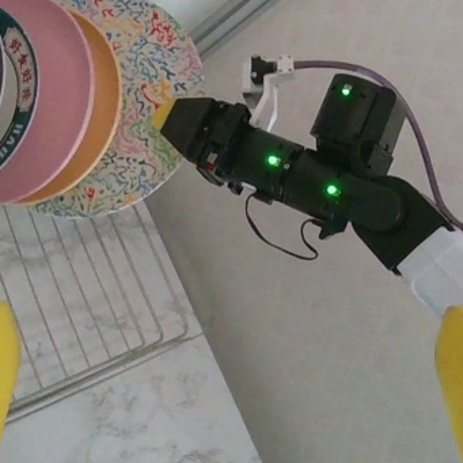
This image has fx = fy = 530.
Looking at the gripper, you'd find the orange plate at 107,73 off to the left in this shot.
In image terms, to be aligned with the gripper, the pink plate at 65,101 must travel to the right.
